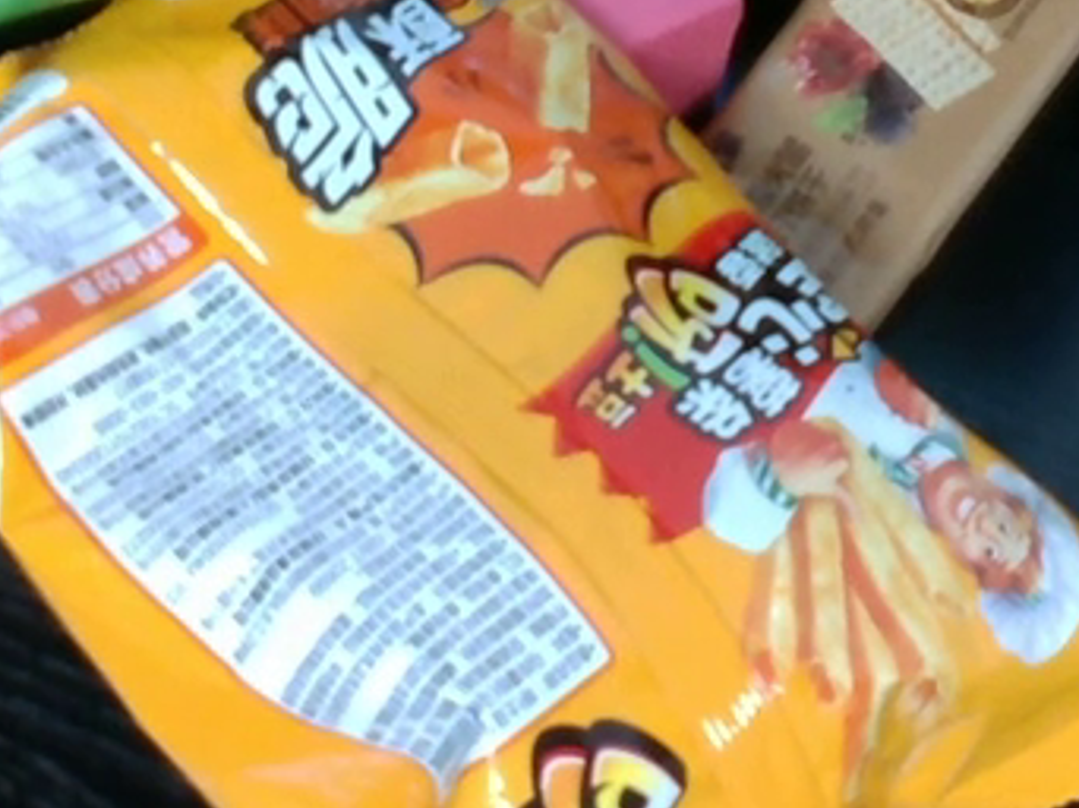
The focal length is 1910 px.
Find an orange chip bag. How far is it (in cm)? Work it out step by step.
Position in the image: (411, 437)
Endpoints: (178, 765), (746, 199)
Size in pixels = sqrt((746 - 178)^2 + (765 - 199)^2) = 802 px
Actual size: about 13.3 cm
Distance from the camera = focal length * actual size / size in pixels = 1910 * 13.3 / 802 = 31.7 cm
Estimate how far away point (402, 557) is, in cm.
29.2
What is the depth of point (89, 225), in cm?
31.7
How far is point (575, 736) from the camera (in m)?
0.275
